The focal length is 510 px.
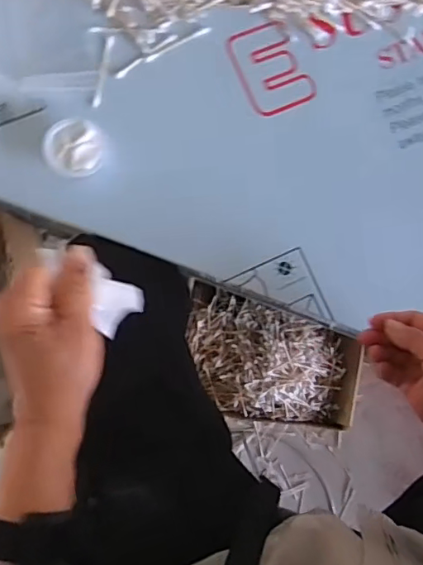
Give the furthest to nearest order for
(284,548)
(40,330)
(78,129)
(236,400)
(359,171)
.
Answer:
(236,400) > (359,171) > (78,129) > (284,548) > (40,330)

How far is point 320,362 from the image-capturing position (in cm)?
89.4

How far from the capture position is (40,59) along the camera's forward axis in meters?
0.539

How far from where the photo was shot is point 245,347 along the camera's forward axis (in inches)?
35.09

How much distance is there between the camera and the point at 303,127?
584mm

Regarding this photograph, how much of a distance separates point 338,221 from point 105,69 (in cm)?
28.7

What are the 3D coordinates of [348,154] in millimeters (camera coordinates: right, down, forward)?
(154, -141, 564)

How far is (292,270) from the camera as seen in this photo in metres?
0.515

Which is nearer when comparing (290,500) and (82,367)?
(82,367)

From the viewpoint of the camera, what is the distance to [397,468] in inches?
36.65

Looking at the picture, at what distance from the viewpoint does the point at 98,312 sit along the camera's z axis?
1.194ft

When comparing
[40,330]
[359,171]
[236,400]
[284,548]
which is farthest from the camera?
[236,400]

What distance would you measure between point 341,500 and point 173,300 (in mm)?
596

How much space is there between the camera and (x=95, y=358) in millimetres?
351

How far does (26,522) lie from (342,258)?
40.2 cm

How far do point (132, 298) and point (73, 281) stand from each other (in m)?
0.047

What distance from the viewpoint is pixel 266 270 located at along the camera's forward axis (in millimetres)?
516

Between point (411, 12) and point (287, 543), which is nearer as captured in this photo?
point (287, 543)

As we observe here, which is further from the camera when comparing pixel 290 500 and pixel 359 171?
pixel 290 500

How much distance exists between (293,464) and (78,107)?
69.1cm

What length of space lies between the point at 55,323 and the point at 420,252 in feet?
1.256

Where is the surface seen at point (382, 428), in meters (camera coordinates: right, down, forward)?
(0.329, 0.280, 0.936)

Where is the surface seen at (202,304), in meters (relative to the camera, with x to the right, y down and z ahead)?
(-0.012, 0.043, 0.944)
